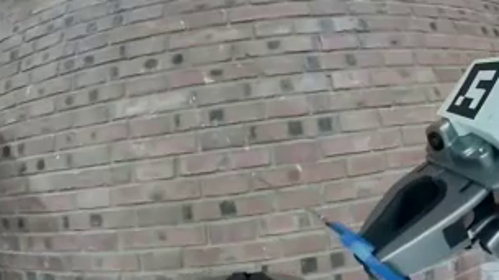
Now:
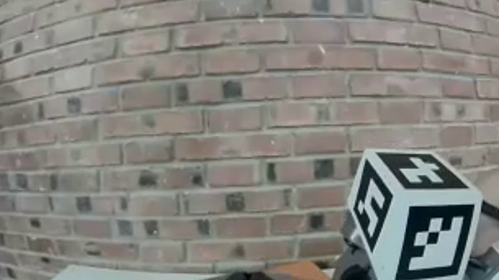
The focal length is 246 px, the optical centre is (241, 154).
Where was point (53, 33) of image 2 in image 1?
[72, 156]
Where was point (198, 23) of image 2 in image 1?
[196, 153]
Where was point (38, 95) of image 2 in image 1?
[62, 209]
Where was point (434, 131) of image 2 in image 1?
hidden
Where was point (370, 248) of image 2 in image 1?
out of view
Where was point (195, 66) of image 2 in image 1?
[196, 190]
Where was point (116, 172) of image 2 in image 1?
[135, 277]
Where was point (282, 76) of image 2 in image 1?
[268, 193]
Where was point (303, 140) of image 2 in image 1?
[289, 243]
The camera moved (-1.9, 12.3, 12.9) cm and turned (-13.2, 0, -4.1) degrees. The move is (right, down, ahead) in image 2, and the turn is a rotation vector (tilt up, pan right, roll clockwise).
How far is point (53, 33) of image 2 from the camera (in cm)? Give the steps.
Match in image 1: (72, 156)
Lens distortion: too large to triangulate
Depth: about 48.2 cm
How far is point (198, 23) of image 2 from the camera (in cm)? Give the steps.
Match in image 1: (196, 153)
Lens distortion: too large to triangulate
Depth: about 47.8 cm
